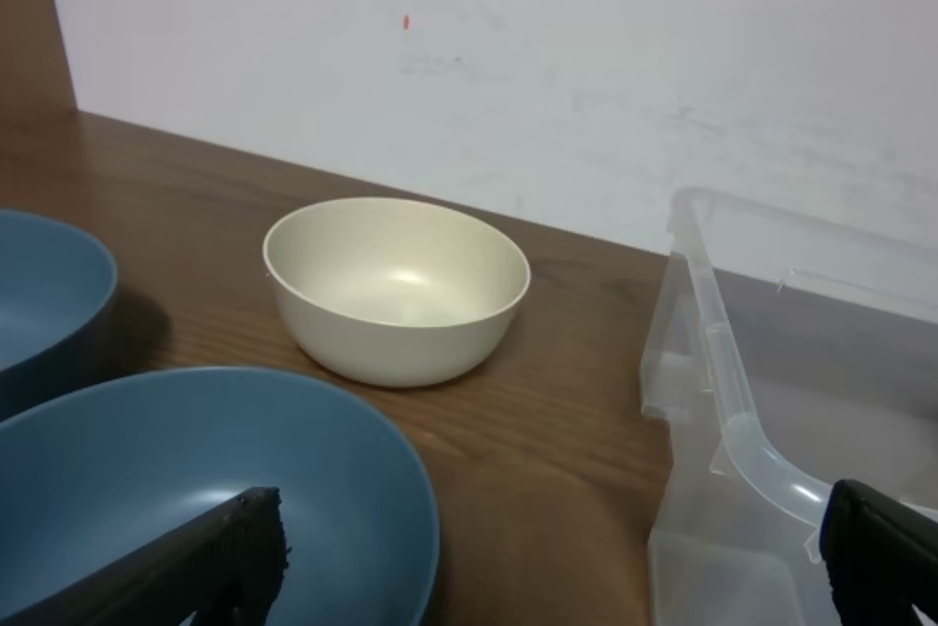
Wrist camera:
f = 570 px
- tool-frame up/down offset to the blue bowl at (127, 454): 8.9 cm down.
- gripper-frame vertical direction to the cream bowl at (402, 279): Down.
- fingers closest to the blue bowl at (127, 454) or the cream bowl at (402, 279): The blue bowl.
